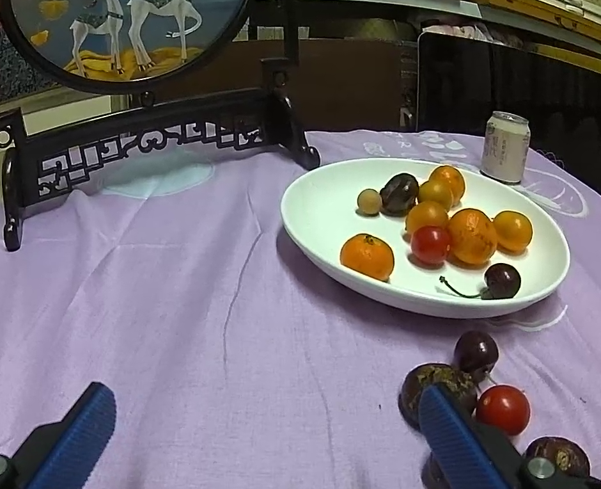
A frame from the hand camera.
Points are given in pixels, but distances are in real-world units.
how far between the spot at pixel (332, 342) and the spot at pixel (463, 47)
The distance from the spot at pixel (332, 342) to the spot at pixel (463, 47) is 108.0 centimeters.

how far between the spot at pixel (571, 276) and the spot at pixel (31, 341)
The distance from the spot at pixel (571, 276) to the spot at pixel (31, 341) is 44.7 centimeters.

how far between the spot at pixel (103, 232) and the spot at pixel (540, 488)
The distance from the spot at pixel (103, 232) to the spot at pixel (540, 488) is 38.8 centimeters.

How far from the camera would you say the spot at pixel (103, 232) is?
The distance between the lens and the spot at pixel (103, 232) is 35.3 centimeters.

The spot at pixel (31, 341) or the spot at pixel (415, 43), which one's closer?
Of the spot at pixel (415, 43) and the spot at pixel (31, 341), the lower depth value goes to the spot at pixel (31, 341).

Need depth of the spot at pixel (571, 276) from the camera.
The estimated depth of the spot at pixel (571, 276) from the camera is 29.9 centimeters.

